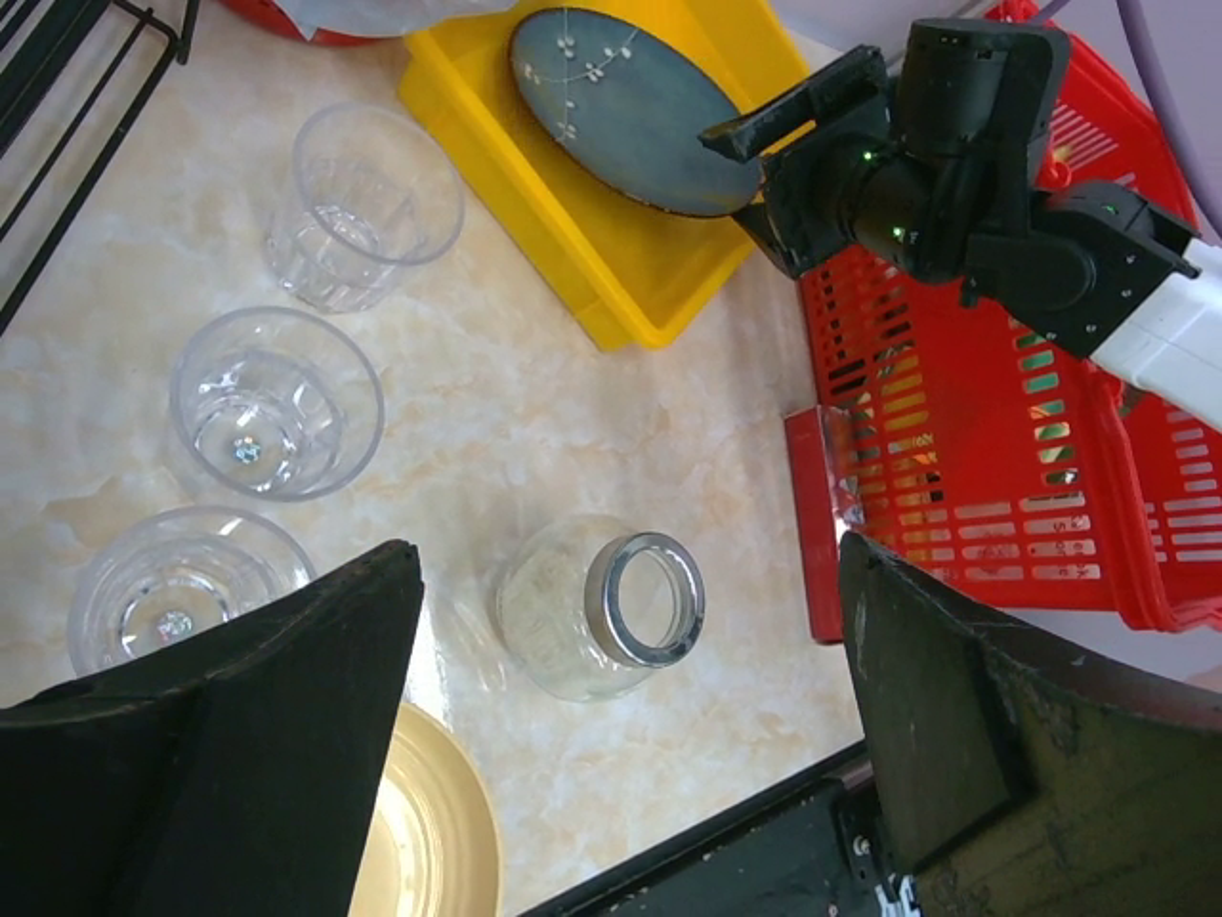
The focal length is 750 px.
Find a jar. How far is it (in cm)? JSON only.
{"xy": [600, 600], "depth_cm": 36.3}
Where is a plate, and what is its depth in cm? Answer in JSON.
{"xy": [430, 864], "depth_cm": 38.0}
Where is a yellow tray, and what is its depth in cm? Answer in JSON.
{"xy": [634, 268], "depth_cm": 57.1}
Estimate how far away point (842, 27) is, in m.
0.831
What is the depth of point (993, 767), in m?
0.084
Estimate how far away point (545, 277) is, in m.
0.508
